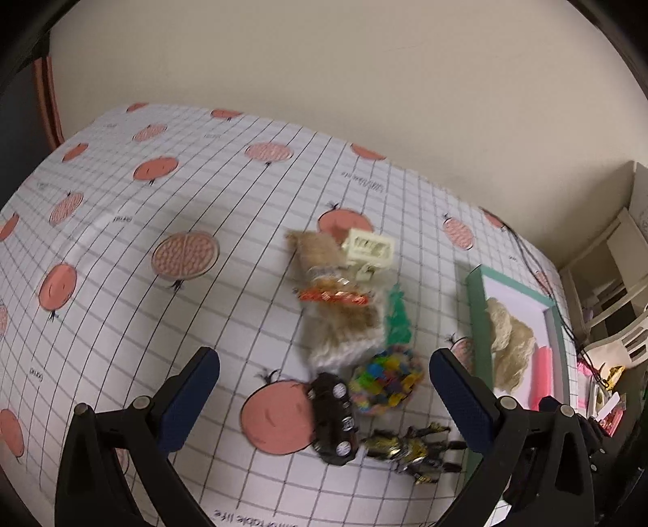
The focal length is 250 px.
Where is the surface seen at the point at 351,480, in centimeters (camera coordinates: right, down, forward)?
(2.4, 16.6, 15.5)

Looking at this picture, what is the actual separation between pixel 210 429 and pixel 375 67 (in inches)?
21.31

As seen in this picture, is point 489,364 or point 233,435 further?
point 489,364

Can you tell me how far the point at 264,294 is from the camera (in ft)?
0.738

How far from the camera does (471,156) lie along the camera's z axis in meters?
0.382

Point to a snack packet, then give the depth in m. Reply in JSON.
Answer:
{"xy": [324, 279], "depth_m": 0.192}

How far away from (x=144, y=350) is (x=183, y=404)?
14.5 cm

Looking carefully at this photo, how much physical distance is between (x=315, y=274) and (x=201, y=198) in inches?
7.32

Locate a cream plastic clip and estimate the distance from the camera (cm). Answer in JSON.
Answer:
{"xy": [371, 249], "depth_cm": 25.0}

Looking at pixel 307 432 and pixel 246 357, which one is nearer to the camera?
pixel 307 432

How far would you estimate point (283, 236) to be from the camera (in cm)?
26.4

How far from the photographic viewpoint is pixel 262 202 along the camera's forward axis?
28.3 cm

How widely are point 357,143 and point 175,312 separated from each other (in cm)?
42.1

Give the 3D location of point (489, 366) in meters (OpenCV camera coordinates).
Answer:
(0.175, 0.092, 0.208)

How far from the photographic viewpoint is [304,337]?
0.213 m

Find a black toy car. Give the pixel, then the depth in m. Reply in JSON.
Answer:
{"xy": [334, 418], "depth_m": 0.157}

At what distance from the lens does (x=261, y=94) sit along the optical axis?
0.388m

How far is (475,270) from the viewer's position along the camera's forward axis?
0.282 metres

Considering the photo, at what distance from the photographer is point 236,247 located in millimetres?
243

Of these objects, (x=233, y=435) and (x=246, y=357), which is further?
(x=246, y=357)
